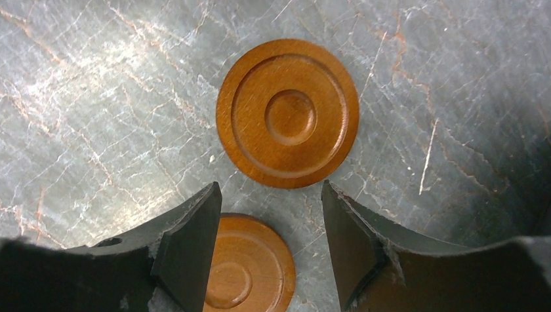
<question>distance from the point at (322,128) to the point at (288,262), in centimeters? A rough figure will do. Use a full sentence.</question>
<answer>The 3D distance between the point at (322,128) and the point at (288,262) comes to 11 cm.</answer>
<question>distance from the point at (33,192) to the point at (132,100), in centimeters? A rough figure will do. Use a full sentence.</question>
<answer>The 3D distance between the point at (33,192) and the point at (132,100) comes to 9 cm.</answer>
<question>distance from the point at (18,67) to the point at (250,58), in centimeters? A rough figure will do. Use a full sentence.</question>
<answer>The 3D distance between the point at (18,67) and the point at (250,58) comes to 15 cm.</answer>
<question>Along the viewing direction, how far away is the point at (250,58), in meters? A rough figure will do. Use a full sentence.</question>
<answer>The z-distance from the camera to the point at (250,58) is 0.20 m.</answer>
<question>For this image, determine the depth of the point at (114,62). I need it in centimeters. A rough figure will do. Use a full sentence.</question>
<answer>Along the camera's viewing axis, the point at (114,62) is 19 cm out.</answer>
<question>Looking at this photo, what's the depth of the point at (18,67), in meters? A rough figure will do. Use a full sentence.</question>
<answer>Measured from the camera, the point at (18,67) is 0.18 m away.</answer>
